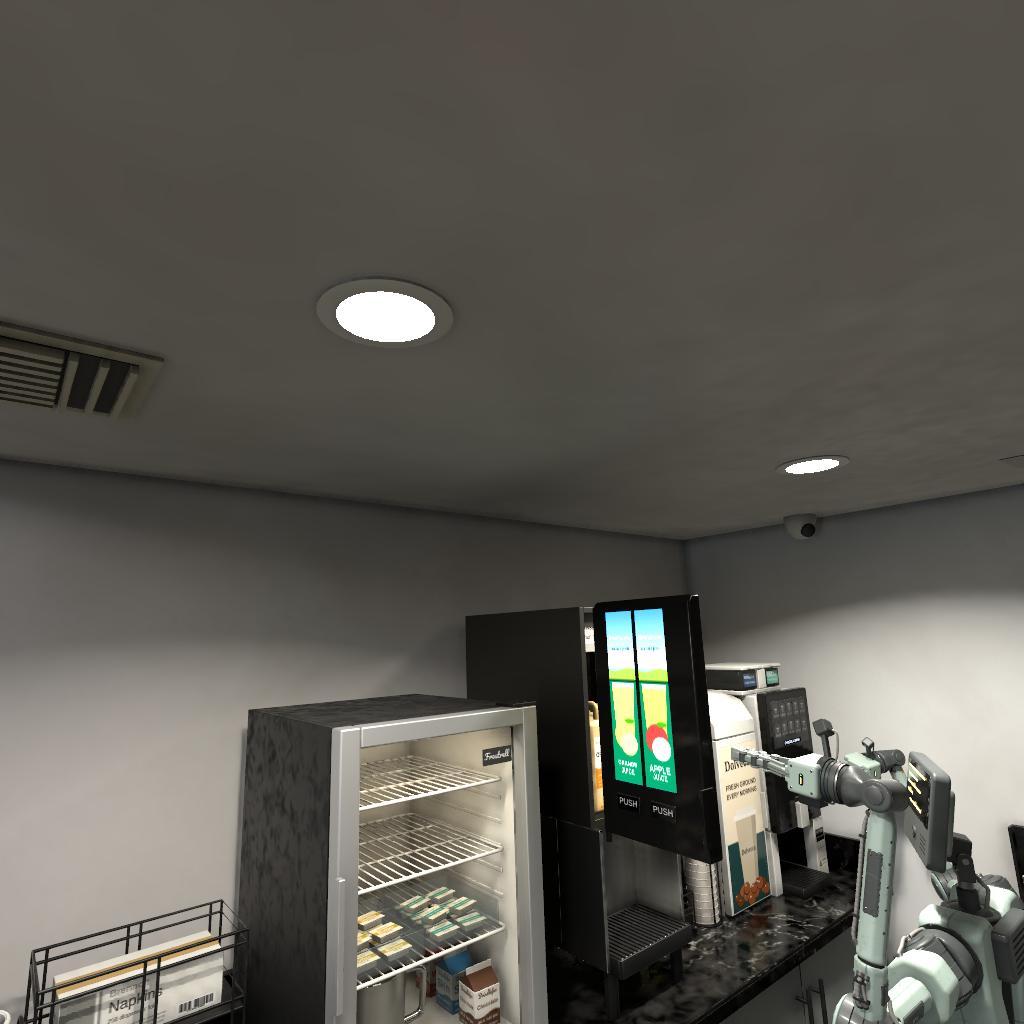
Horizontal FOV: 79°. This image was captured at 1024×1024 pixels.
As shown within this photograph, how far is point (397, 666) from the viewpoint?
1.68 m

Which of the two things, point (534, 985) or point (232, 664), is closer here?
point (534, 985)

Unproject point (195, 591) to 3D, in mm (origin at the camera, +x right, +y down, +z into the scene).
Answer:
(-716, 180, 1396)

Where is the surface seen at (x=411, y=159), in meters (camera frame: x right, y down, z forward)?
(-0.081, -0.283, 0.495)

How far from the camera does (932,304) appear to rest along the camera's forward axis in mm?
748

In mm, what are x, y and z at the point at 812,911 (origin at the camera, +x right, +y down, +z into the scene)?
(832, 1106, 1707)

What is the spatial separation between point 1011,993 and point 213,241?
6.219 ft

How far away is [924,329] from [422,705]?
43.37 inches

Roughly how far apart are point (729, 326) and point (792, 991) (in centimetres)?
166.0

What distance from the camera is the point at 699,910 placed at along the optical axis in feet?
5.43

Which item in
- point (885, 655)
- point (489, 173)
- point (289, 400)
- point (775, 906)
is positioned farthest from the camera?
point (885, 655)

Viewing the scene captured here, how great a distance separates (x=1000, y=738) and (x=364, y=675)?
1.77 m

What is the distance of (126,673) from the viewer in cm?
128.6

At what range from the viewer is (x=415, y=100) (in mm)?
441

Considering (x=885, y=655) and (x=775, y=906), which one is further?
(x=885, y=655)

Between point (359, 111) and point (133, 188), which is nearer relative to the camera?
point (359, 111)

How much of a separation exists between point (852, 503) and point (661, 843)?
1.29m

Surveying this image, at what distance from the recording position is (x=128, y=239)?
0.58 m

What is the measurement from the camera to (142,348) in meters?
0.79

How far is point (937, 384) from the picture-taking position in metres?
1.00

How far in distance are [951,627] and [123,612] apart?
2.21 metres

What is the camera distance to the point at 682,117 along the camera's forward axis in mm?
463

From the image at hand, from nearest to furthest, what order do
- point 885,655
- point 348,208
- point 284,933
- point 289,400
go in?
point 348,208
point 289,400
point 284,933
point 885,655
